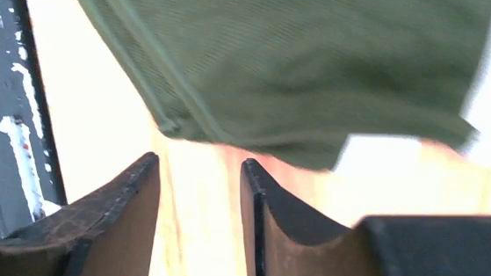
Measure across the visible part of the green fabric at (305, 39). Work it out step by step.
Real size ≈ 18.4 cm
Opposite edges: (104, 39), (486, 39)
Size in the image = 486 - 104 = 382 px
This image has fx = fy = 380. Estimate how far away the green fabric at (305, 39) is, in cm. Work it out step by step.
Depth = focal length × real size / size in the image = 380 × 18.4 / 382 = 18.3 cm
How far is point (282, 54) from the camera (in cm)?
18.7
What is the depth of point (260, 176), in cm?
11.7
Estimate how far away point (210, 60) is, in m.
0.190
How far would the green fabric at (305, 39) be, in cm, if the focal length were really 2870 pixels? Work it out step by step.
Depth = focal length × real size / size in the image = 2870 × 18.4 / 382 = 138.2 cm
